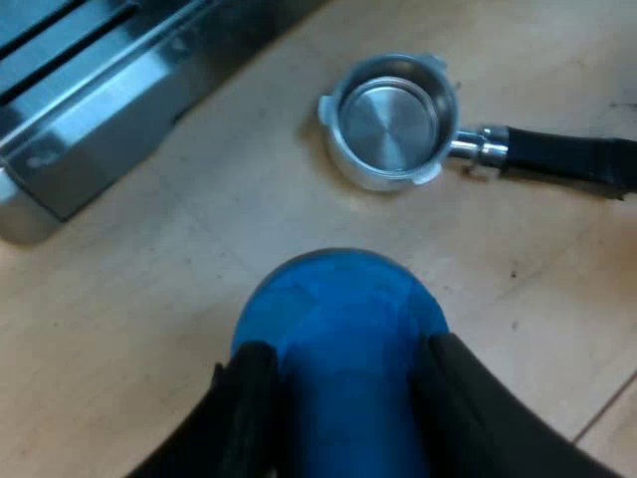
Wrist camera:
Input: depth of the surface at (587, 326)
Use mm.
Output: Roughly 318 mm.
Input: For this image, is the wooden table at (129, 299) less than 600 mm away from the camera? (yes/no)
Output: yes
Input: How far back from the lens is the espresso machine at (90, 110)? Use mm.
Output: Roughly 242 mm.
Input: Compute the norm of the vector from the espresso machine at (90, 110) to the wooden table at (129, 299). Use mm.
Output: About 89 mm apart.
